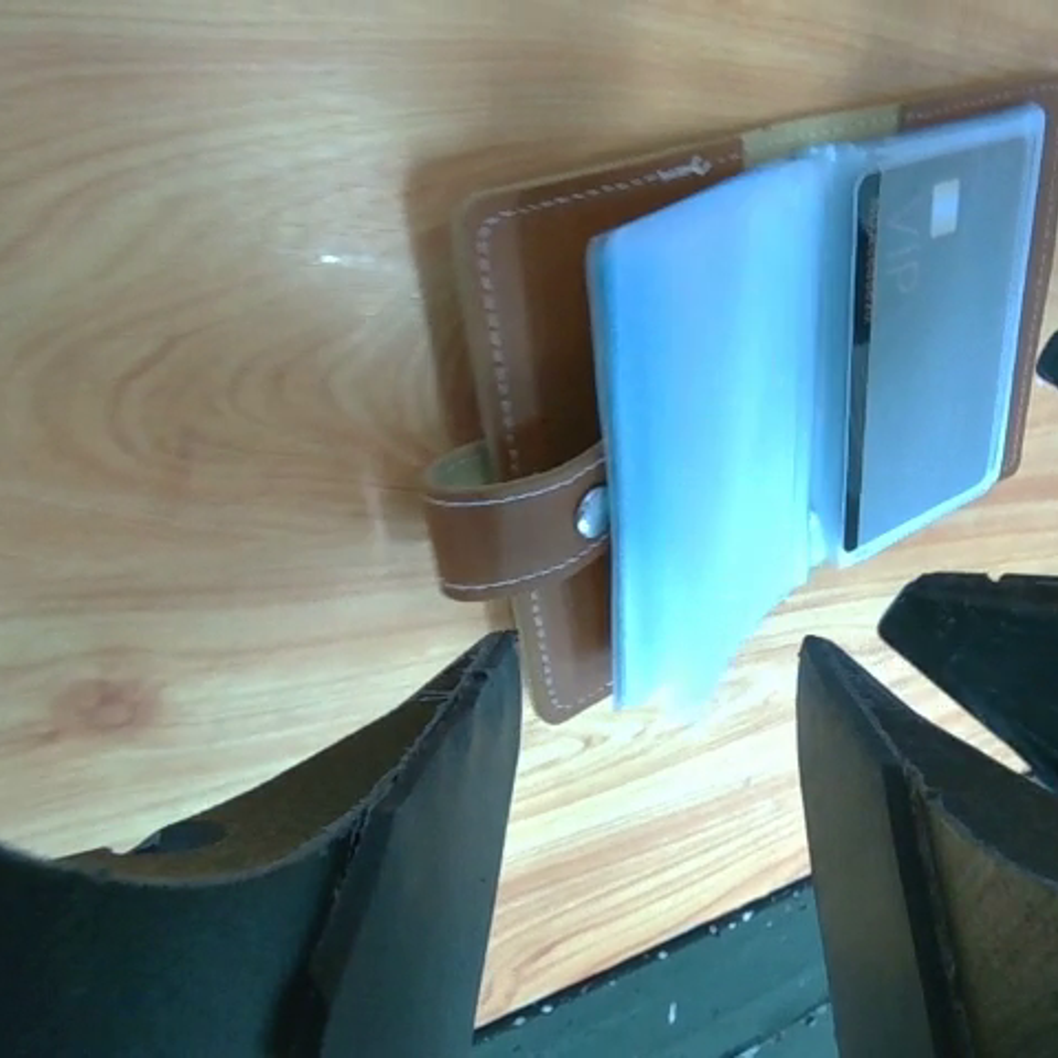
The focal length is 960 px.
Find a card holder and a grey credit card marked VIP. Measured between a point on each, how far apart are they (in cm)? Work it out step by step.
Card holder: at (527, 516), depth ≈ 15.3 cm
Grey credit card marked VIP: at (942, 210), depth ≈ 19.8 cm
Offset across the image ≈ 10.3 cm
Depth offset = 19.8 - 15.3 = 4.5 cm
Total distance = √(offset across the image² + depth offset²) = √(10.3² + 4.5²) = 11.2 cm
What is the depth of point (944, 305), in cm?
21.0
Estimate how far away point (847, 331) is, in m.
0.196
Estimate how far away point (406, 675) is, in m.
0.180
